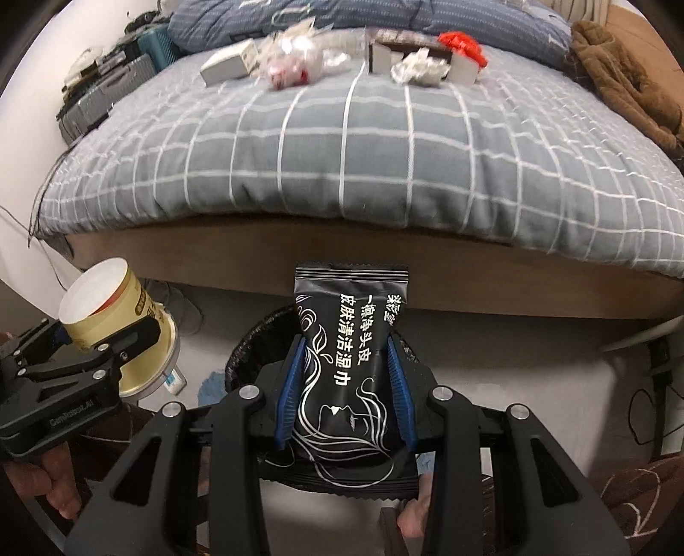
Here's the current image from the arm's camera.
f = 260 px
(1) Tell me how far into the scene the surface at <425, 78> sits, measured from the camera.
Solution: 18.3cm, roughly.
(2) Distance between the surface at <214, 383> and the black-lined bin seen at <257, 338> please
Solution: Looks like 29.2cm.
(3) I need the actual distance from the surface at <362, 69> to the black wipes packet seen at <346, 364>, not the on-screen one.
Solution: I'd say 32.6cm.
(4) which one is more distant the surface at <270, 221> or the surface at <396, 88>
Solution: The surface at <270, 221> sits farther back.
